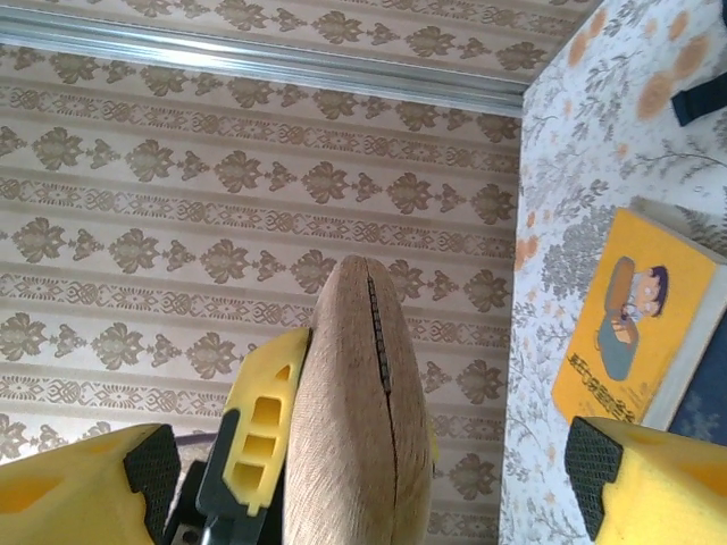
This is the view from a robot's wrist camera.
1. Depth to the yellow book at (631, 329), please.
350 millimetres
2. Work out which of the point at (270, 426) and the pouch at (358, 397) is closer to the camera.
The pouch at (358, 397)
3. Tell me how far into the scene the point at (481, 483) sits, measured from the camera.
666 millimetres
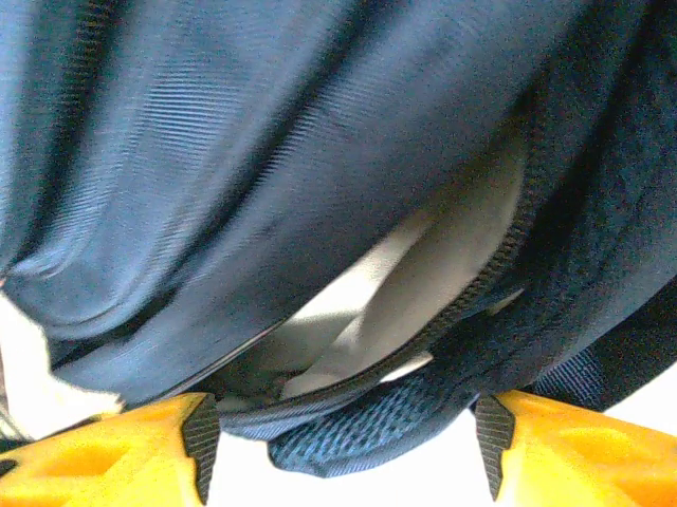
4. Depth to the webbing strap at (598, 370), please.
85 millimetres
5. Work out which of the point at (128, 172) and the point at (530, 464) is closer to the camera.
The point at (530, 464)
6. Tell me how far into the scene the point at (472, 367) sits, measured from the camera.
88 millimetres
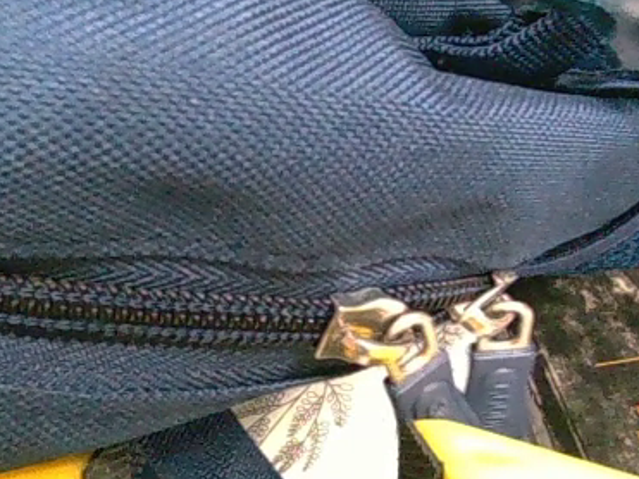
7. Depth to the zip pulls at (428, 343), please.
90 millimetres
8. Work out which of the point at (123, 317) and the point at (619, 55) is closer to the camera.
The point at (123, 317)
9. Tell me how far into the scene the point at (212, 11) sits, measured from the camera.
60 millimetres
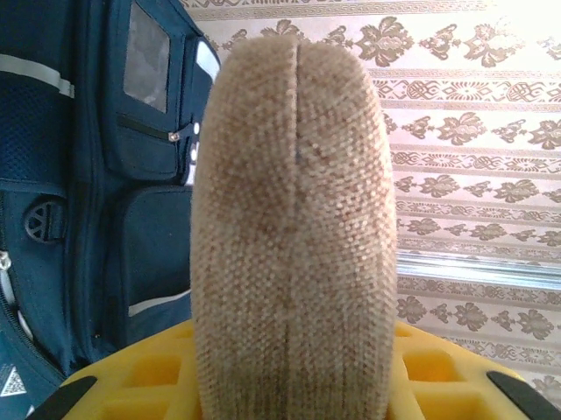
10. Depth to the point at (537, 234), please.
718 millimetres
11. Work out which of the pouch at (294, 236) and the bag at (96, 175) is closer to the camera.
The pouch
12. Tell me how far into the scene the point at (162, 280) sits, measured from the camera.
344 millimetres
